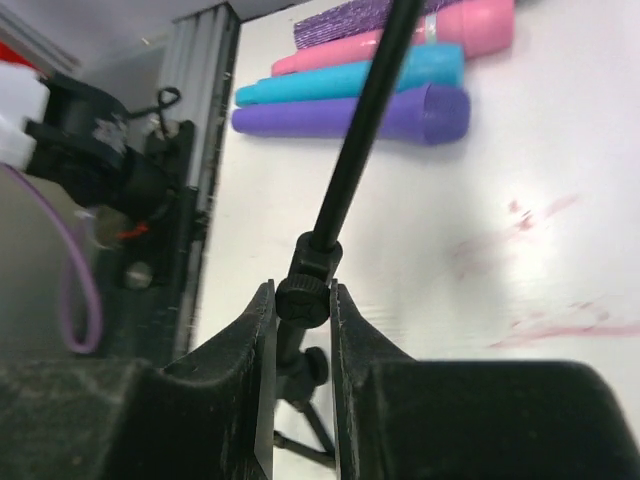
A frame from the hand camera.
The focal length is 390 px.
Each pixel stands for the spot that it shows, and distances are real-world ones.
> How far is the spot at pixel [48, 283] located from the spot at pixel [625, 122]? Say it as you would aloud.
fifty-nine centimetres
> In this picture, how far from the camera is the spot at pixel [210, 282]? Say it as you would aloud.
thirty-seven centimetres
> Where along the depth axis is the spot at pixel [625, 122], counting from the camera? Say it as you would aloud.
twenty-nine centimetres
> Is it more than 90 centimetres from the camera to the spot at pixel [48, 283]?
no
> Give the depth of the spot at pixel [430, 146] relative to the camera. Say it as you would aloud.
thirty-two centimetres
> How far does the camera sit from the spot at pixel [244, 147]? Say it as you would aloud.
forty-two centimetres
